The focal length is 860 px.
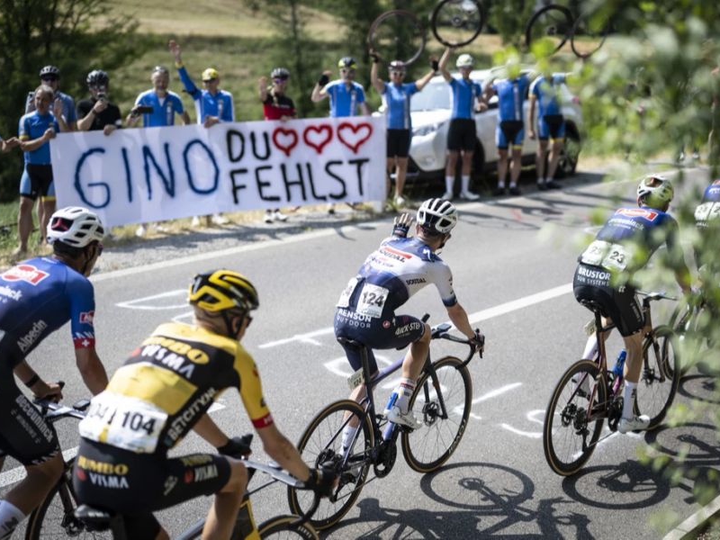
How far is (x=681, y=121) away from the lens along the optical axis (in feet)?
7.87

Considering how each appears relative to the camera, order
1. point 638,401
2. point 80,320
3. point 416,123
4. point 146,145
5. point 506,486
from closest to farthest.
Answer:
point 80,320 → point 506,486 → point 638,401 → point 146,145 → point 416,123

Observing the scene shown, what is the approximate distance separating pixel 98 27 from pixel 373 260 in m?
21.6

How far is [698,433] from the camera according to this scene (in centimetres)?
693

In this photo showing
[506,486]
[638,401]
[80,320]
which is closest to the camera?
[80,320]

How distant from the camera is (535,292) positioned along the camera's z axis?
10.4 meters

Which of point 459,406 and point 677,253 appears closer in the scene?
point 677,253

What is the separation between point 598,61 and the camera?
97.4 inches

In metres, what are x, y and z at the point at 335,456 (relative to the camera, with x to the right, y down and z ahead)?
(-0.15, 1.16, 5.34)

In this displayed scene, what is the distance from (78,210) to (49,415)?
119cm

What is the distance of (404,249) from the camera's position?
585 cm

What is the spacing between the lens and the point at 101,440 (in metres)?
3.60

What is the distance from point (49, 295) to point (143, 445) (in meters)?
1.33

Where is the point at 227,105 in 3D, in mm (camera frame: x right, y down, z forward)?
(-2057, -2546, 13347)

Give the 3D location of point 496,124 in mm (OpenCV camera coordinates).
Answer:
(2533, -2700, 15971)

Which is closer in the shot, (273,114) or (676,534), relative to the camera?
(676,534)

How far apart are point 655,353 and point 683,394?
2.79 feet

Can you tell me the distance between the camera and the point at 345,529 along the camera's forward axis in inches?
215

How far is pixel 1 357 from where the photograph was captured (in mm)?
4357

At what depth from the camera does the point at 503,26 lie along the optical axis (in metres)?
25.9

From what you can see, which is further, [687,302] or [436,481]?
[436,481]

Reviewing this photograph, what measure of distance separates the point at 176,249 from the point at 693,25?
1012 centimetres

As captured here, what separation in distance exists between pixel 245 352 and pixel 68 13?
2137cm
